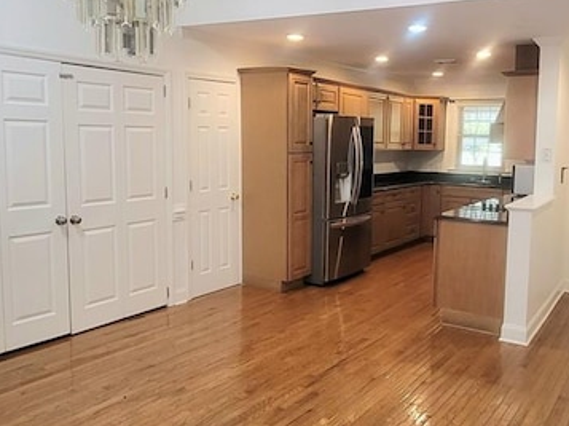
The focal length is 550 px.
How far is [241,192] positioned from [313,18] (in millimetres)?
2090

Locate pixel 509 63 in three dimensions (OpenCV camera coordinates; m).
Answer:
(2.80, -1.88, 6.87)

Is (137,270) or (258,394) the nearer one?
(258,394)

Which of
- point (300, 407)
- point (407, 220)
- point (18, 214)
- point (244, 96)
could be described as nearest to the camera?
point (300, 407)

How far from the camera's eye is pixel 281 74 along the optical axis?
527 cm

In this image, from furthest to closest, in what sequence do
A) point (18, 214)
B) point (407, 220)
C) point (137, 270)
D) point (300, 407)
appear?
1. point (407, 220)
2. point (137, 270)
3. point (18, 214)
4. point (300, 407)

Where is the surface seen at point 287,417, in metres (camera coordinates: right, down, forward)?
(0.02, 1.10, 3.07)

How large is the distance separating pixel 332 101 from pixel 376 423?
3865 millimetres

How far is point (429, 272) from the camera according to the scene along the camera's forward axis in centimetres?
642

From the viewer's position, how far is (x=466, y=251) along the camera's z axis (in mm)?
4519

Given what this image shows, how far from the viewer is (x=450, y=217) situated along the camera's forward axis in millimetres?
4542

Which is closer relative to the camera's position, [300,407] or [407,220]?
[300,407]

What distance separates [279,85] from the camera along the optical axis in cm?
530

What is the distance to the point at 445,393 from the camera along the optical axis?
3.41 meters

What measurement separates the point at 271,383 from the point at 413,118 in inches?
217

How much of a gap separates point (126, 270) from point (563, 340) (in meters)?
3.49

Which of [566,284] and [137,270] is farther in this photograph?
[566,284]

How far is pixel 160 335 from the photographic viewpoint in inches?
168

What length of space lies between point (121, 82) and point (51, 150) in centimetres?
82

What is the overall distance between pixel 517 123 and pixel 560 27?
137 centimetres

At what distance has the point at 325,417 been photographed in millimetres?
3080

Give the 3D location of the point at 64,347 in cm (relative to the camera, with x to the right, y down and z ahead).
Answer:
(-159, 96, 403)

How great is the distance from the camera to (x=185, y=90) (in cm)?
489
